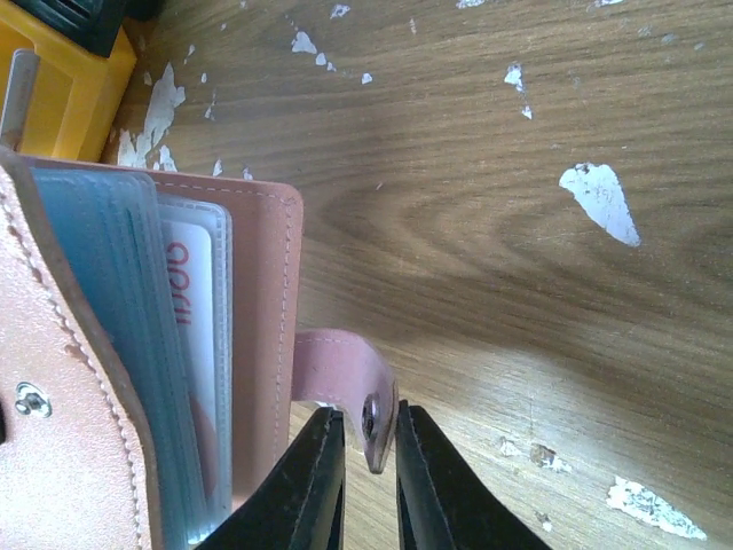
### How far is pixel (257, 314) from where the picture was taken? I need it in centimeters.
Close to 10.6cm.

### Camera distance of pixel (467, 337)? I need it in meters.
Around 0.126m.

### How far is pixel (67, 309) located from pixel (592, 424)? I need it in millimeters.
About 112mm apart.

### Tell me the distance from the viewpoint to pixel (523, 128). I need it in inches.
Close to 4.4in.

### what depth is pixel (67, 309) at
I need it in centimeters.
Around 7.3cm.

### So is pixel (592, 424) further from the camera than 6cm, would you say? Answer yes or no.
yes

